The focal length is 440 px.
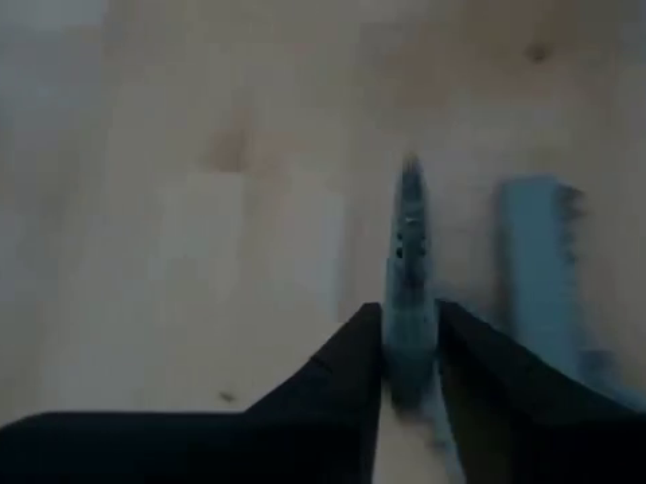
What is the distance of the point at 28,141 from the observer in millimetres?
219

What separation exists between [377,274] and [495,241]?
0.045 m

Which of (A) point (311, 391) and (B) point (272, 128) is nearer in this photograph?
(A) point (311, 391)

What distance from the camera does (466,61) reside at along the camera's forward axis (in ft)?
0.555

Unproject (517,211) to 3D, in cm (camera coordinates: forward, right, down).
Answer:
(14.3, 6.6, -1.0)

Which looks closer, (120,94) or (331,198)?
(331,198)

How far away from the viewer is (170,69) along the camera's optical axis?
20.6 centimetres

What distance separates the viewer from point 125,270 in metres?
0.191

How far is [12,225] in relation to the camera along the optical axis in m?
0.212

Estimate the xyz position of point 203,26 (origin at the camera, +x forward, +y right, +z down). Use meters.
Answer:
(0.206, -0.054, -0.100)

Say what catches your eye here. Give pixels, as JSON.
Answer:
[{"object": "thin grey metal strip", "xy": [409, 262]}]

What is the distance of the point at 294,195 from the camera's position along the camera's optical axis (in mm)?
177

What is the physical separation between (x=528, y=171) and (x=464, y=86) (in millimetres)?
42

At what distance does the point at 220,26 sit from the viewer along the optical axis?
0.204 m

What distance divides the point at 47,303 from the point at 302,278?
115mm

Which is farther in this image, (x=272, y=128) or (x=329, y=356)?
(x=272, y=128)

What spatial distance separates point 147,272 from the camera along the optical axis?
18.8 cm

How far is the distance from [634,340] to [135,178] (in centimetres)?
20.6
